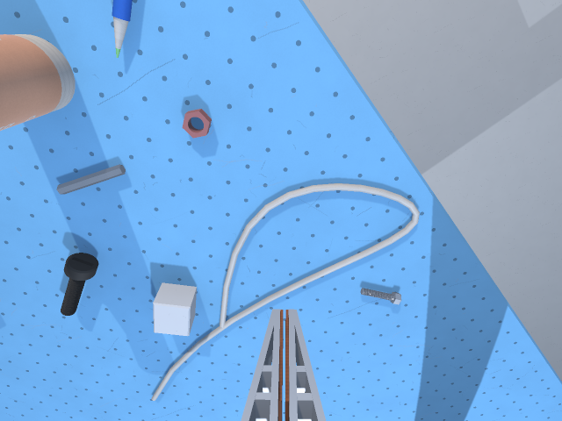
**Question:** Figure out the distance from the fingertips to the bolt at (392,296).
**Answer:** About 19.6 cm.

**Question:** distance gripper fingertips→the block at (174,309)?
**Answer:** Close to 17.3 cm.

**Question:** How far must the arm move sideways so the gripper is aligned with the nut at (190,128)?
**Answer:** About 6.3 cm to the left.

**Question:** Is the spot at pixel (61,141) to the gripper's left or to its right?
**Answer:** Left, judging by the image.

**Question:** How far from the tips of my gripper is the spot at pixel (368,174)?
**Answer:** It measures 14.9 cm.

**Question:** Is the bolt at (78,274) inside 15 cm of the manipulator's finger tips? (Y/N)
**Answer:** N

